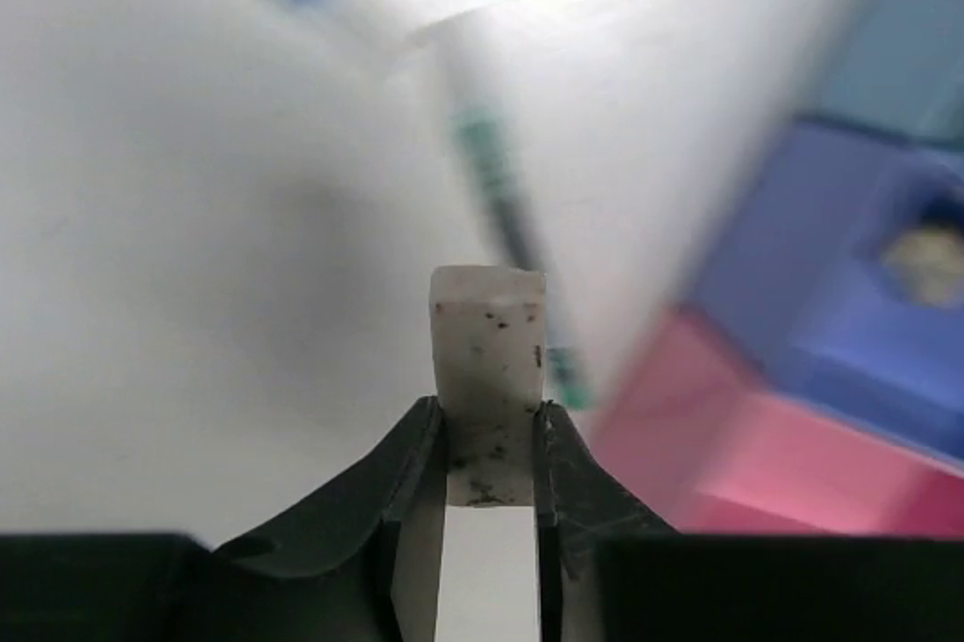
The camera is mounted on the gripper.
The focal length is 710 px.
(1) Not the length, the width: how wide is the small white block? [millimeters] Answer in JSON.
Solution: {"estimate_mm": 19}
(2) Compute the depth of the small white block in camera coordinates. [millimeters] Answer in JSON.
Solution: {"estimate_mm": 124}
